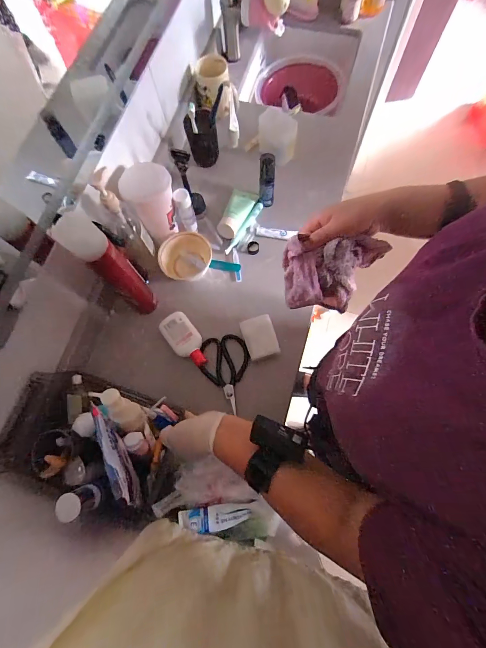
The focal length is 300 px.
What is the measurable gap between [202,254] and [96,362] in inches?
12.60

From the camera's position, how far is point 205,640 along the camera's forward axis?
23.8 centimetres

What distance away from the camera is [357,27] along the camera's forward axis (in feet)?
3.232

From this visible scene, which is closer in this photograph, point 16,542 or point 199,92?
point 16,542

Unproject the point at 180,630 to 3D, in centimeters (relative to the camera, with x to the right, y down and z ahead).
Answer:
(-5.4, 26.4, 24.4)

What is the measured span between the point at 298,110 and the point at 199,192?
37.8 centimetres

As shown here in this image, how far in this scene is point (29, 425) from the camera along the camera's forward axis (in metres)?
0.491

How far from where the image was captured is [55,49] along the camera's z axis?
6.695 ft

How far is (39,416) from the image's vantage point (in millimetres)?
506

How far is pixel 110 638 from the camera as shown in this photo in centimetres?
21.5

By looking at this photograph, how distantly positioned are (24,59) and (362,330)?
2577 mm

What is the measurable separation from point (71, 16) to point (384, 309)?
2.809 meters

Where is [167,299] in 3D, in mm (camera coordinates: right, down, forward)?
(-164, -51, 659)

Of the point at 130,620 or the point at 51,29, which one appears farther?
the point at 51,29

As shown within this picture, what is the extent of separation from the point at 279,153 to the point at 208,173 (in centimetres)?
18.2

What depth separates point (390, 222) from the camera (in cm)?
44.2

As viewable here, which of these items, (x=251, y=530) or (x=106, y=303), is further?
(x=106, y=303)

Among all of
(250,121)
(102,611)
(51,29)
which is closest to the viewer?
(102,611)

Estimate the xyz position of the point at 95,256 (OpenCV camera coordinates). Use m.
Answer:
(-0.220, -0.099, 0.455)

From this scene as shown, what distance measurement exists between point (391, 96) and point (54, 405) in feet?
7.482

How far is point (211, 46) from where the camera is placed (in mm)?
842

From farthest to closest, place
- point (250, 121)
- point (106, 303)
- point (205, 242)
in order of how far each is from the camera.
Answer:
point (250, 121)
point (205, 242)
point (106, 303)

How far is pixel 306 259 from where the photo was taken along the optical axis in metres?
0.456
